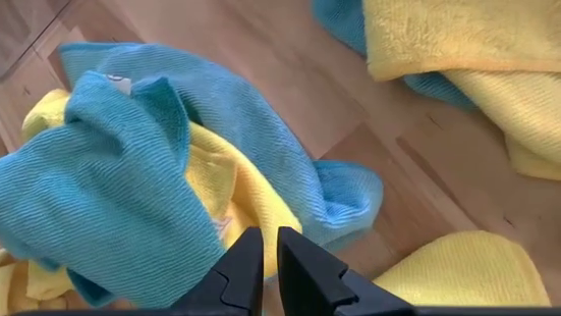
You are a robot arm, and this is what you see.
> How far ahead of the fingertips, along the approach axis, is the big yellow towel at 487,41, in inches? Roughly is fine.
3 in
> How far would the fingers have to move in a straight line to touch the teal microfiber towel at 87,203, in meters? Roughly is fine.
0.11 m
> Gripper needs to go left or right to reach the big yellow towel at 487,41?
right
